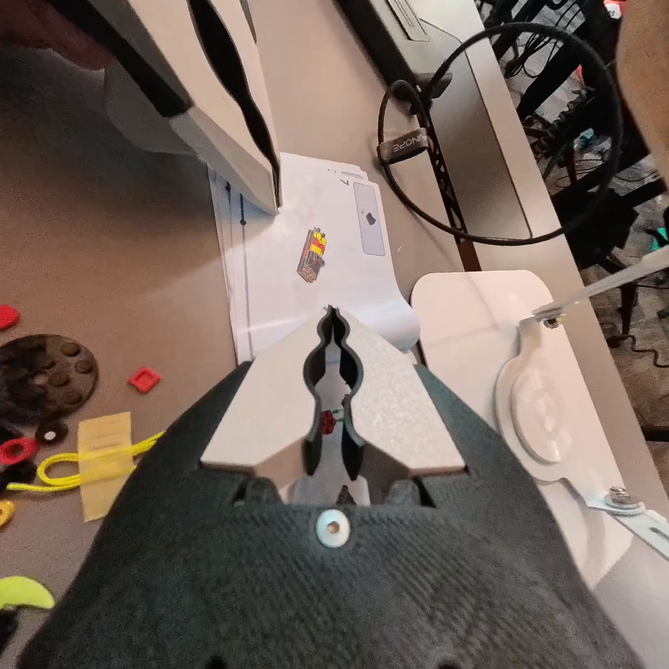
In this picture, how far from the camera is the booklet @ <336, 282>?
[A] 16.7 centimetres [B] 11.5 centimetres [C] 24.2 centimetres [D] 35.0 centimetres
A

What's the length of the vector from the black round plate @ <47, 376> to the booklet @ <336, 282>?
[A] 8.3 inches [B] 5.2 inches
B

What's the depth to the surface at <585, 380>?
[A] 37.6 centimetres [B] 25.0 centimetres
B

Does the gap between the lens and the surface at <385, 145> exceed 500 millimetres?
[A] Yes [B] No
B

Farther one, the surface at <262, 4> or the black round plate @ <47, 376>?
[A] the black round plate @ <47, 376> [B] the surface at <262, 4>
B

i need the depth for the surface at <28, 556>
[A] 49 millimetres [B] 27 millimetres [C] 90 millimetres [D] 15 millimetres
C

